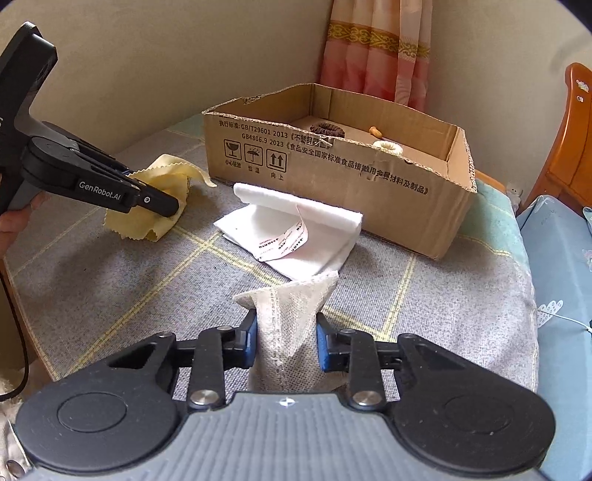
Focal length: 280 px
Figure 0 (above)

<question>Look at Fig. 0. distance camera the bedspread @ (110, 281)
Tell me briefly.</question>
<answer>0.184 metres, roughly.</answer>
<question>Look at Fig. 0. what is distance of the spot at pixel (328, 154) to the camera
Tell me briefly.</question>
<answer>Maybe 0.203 metres.</answer>
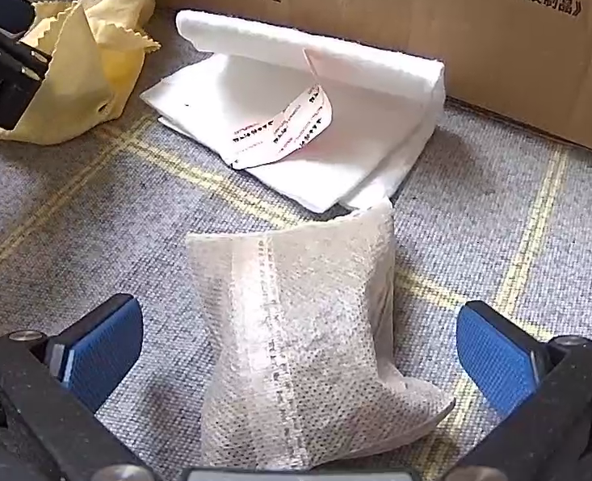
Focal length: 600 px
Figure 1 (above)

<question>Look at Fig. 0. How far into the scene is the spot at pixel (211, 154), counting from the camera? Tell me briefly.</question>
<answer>Maybe 0.261 metres.</answer>
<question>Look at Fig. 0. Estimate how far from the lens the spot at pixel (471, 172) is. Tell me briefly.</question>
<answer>0.191 metres or so.</answer>
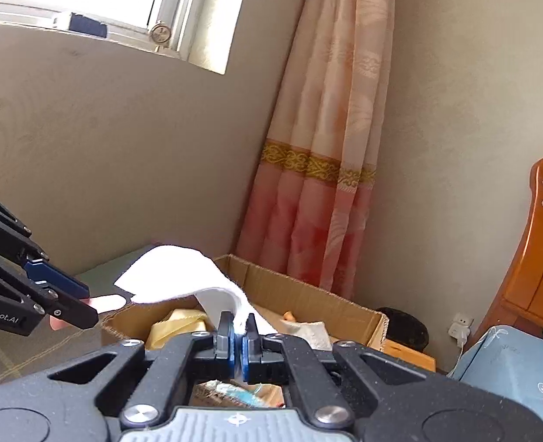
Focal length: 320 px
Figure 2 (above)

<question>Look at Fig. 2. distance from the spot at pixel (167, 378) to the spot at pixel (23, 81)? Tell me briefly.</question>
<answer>Estimated: 0.391 metres.</answer>
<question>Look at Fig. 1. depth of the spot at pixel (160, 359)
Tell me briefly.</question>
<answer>Somewhere near 0.171 metres.</answer>
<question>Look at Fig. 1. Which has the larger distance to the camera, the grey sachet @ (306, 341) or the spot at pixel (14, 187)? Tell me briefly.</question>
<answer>The spot at pixel (14, 187) is farther.</answer>
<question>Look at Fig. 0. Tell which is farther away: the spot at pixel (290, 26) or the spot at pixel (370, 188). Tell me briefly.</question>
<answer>The spot at pixel (290, 26) is further away.</answer>
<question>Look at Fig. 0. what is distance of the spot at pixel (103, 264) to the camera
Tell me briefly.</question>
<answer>It's about 0.195 metres away.</answer>
